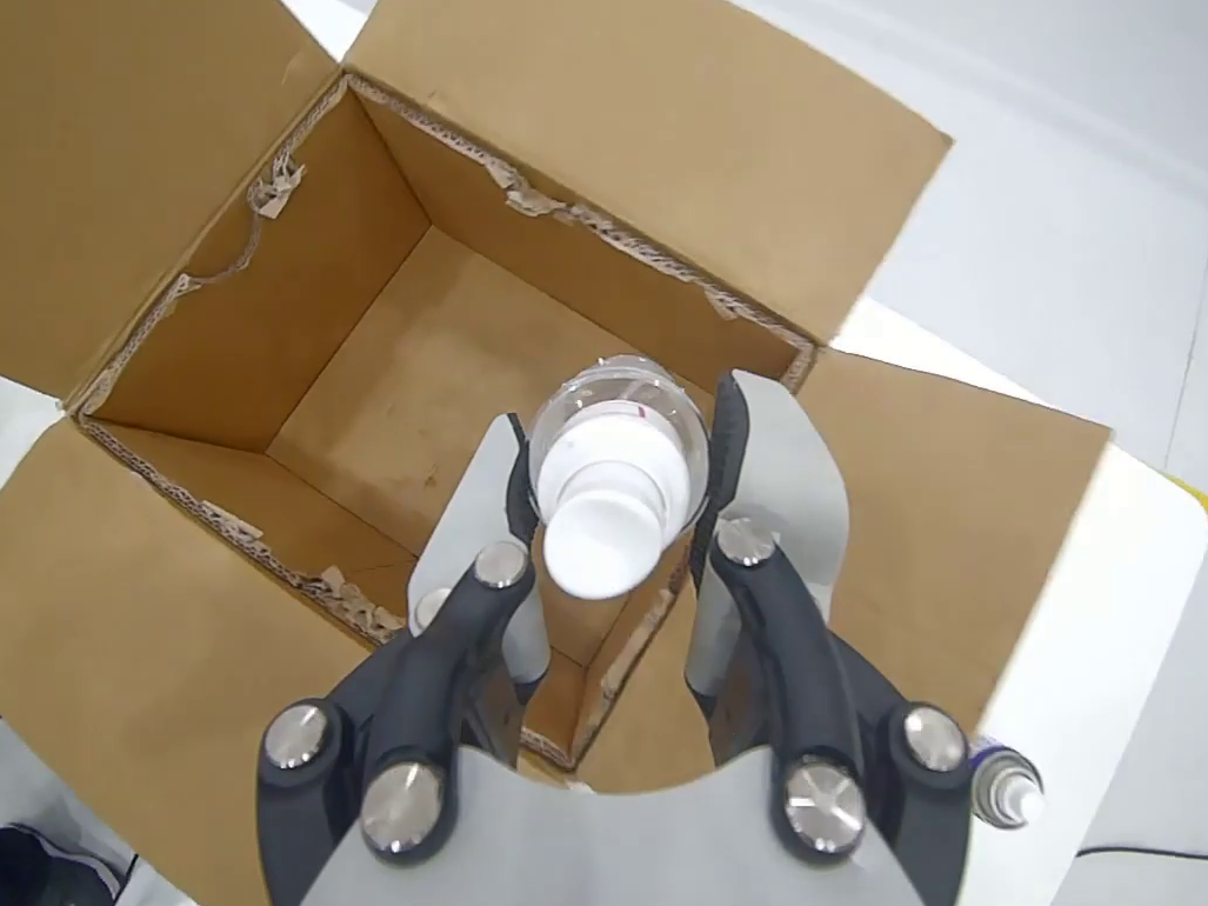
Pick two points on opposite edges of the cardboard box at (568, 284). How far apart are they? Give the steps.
True span ≈ 46.2 cm
Edges: (27, 455), (934, 169)
Span in the image = √((934 - 27)² + (455 - 169)²) = 951 px
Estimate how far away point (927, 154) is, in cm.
27.6
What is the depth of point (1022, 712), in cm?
39.6
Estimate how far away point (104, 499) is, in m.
0.25
